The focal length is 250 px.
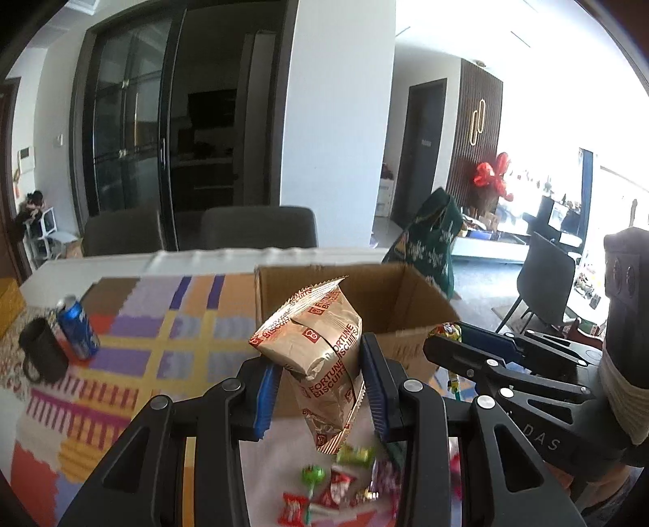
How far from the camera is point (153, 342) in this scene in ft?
1.19

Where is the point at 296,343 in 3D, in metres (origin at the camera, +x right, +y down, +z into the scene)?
(-0.010, 0.027, 0.097)

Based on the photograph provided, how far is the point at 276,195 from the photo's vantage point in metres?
1.37

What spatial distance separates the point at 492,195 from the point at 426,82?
1653 millimetres

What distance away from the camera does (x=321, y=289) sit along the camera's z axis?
12.8 cm

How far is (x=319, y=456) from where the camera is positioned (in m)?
0.24

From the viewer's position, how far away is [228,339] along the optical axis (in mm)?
399

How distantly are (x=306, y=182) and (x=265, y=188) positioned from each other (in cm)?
25.2

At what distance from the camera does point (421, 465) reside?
4.4 cm

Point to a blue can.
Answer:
(79, 328)

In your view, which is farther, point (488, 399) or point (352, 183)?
point (352, 183)

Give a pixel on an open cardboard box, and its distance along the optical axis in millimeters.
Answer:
[410, 292], 369 millimeters

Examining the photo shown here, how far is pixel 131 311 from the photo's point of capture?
41.7cm

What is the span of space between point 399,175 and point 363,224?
7.468ft

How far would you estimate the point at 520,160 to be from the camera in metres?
2.07

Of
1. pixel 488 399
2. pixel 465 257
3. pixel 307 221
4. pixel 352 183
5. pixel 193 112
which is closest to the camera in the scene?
pixel 488 399

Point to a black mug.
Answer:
[41, 357]

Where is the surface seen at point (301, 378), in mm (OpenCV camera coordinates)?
(-8, 41, 94)

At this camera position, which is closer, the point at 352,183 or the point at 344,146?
the point at 344,146

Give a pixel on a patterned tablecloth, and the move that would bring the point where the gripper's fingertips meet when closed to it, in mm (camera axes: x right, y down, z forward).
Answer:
(134,348), offset (-333, 95, 208)

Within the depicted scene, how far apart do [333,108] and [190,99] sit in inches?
106.17
